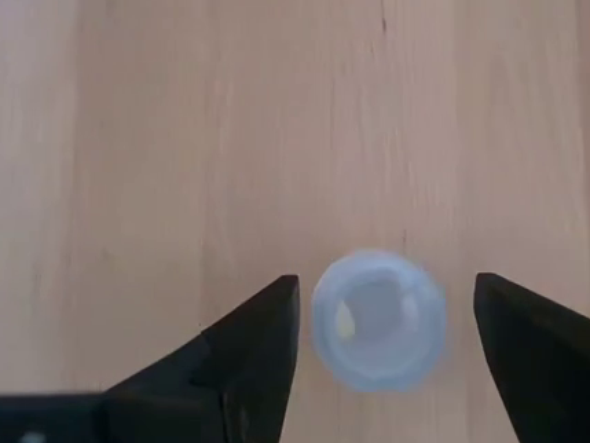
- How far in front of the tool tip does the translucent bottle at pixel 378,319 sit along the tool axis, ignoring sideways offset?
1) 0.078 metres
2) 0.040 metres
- 2
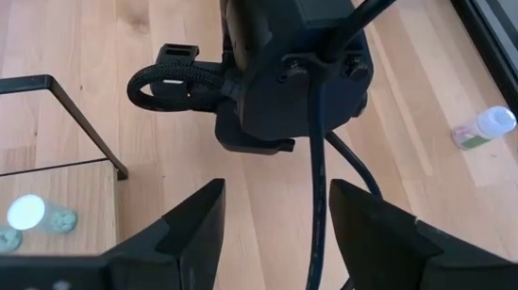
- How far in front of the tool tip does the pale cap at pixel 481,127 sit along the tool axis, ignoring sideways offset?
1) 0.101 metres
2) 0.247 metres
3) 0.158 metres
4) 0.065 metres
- 2
